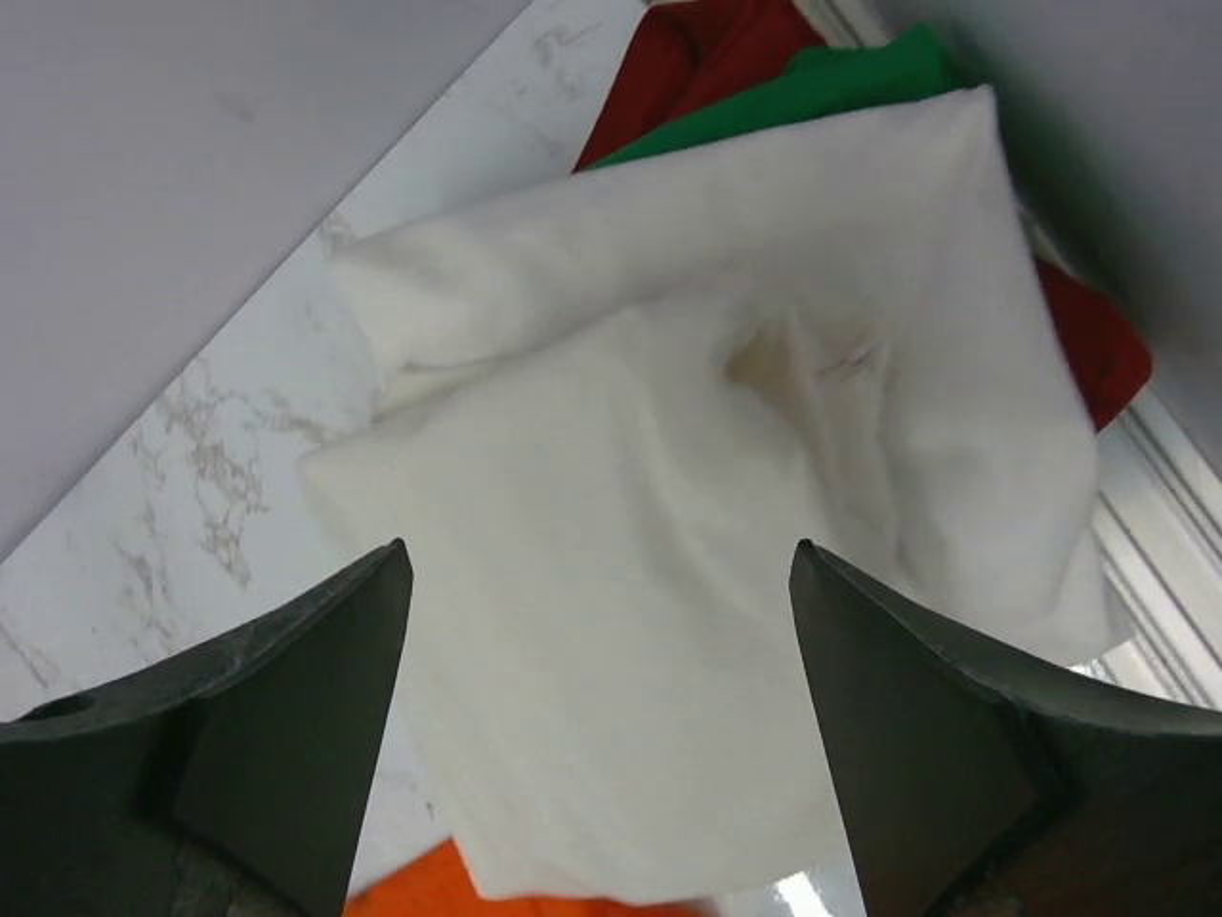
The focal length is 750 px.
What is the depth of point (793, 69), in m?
0.274
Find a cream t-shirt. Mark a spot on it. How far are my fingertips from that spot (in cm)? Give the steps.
Where the fingertips would meet: pixel (597, 564), depth ≈ 14.9 cm
Cream t-shirt: pixel (724, 478), depth ≈ 19.8 cm
Forward = object depth − fingertip depth = 19.8 − 14.9 = 4.9 cm
Right of the fingertips ≈ 3.3 cm
Down from the fingertips ≈ -1.6 cm
Distance = √(forward² + right² + down²) = √(4.9² + 3.3² + (-1.6)²) = 6.1 cm
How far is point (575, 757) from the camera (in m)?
0.269
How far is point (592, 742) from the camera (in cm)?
26.2
